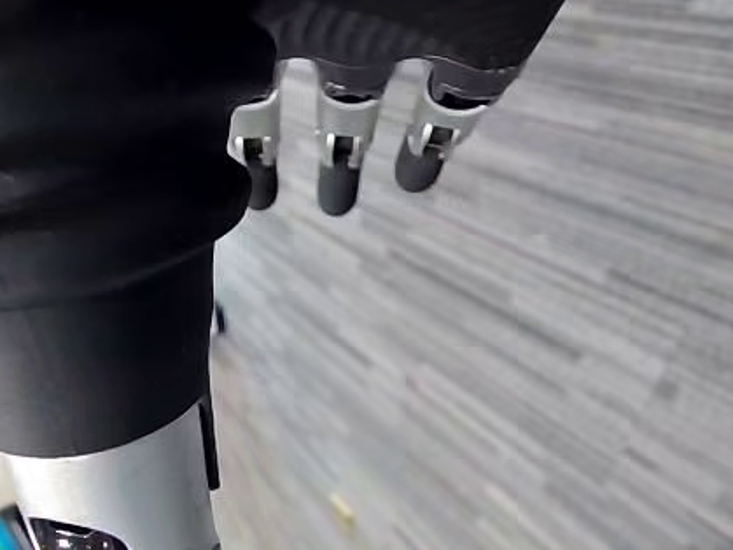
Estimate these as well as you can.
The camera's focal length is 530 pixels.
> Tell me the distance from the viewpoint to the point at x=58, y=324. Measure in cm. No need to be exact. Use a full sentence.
The range from the camera to the point at x=58, y=324 is 5 cm.
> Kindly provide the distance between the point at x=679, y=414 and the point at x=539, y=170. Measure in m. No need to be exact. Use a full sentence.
Going straight from the point at x=679, y=414 to the point at x=539, y=170 covers 0.36 m.
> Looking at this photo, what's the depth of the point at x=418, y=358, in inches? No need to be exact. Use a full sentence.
The camera sees the point at x=418, y=358 at a depth of 42 in.
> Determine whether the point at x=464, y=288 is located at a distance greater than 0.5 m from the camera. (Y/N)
Y.
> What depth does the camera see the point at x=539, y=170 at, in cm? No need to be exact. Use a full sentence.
The estimated depth of the point at x=539, y=170 from the camera is 78 cm.
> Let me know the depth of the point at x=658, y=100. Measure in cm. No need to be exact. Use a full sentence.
The point at x=658, y=100 sits 66 cm from the camera.
